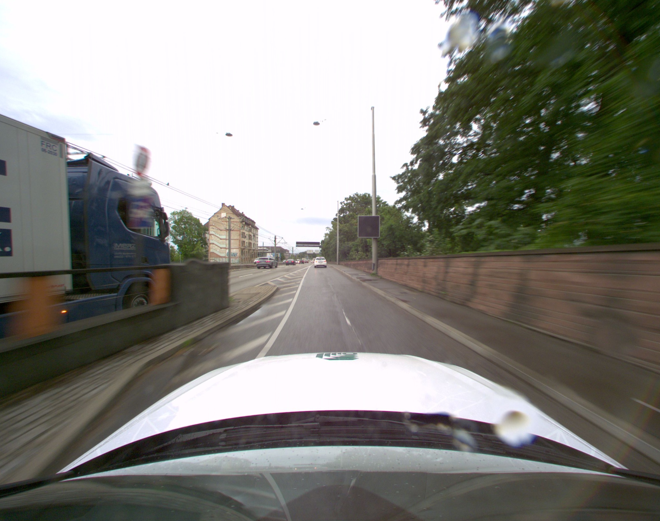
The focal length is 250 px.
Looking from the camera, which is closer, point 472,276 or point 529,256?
point 529,256

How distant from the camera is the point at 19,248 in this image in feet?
13.7

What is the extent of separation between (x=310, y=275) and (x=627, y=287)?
1758 cm

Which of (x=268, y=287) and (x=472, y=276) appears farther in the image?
(x=268, y=287)

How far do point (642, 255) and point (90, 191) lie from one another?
936cm

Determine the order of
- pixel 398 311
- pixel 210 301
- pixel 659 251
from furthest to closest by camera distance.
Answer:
pixel 398 311 > pixel 210 301 > pixel 659 251

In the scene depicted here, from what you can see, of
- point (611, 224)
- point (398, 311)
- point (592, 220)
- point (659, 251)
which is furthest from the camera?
point (398, 311)

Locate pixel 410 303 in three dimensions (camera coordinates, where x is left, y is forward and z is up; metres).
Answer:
(-2.31, 7.22, -1.23)

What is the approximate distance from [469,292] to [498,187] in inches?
285

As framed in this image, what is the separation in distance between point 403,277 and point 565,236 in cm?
651

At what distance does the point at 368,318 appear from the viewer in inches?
244

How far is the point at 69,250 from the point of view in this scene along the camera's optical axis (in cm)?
492

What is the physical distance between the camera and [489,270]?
232 inches

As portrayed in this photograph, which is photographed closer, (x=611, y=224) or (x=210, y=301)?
(x=611, y=224)

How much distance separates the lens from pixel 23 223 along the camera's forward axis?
5.17 m

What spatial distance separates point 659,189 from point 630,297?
192 cm

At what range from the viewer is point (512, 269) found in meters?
5.21

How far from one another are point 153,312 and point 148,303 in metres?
2.87

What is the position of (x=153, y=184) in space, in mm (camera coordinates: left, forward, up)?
(3313, 4778, 1405)

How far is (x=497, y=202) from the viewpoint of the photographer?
1132cm

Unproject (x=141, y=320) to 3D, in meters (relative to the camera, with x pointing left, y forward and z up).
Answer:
(3.19, 4.36, -1.01)

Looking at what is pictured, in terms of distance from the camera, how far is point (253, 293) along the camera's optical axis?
10046 mm

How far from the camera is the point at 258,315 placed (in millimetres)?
6842
